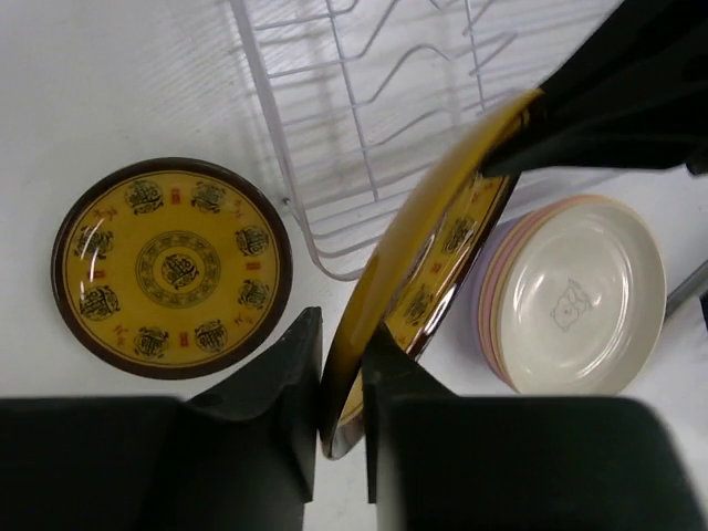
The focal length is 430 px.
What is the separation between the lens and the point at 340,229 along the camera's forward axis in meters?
0.35

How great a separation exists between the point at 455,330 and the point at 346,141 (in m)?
0.20

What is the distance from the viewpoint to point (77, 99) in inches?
10.52

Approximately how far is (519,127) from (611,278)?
336mm

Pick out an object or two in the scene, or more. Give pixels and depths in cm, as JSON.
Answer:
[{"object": "flat plate", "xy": [172, 268], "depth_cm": 30.3}]

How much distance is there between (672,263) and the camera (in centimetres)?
52.4

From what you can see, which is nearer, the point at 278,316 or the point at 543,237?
the point at 278,316

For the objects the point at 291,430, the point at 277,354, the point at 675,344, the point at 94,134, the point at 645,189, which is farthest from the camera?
the point at 675,344

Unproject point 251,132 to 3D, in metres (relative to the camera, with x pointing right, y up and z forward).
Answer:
(-0.072, 0.093, 0.310)

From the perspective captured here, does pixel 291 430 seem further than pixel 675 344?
No

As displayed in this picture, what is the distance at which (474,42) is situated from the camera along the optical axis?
1.178 feet

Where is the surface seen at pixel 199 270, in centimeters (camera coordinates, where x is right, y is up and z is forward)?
(-10.9, -0.5, 31.0)

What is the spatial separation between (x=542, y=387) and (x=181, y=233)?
34.4 cm

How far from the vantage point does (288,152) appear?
32.3cm

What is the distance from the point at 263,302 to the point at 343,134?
0.14 meters

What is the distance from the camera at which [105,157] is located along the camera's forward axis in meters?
0.28

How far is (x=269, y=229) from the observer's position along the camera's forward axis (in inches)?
12.52

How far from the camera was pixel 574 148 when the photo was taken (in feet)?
0.57
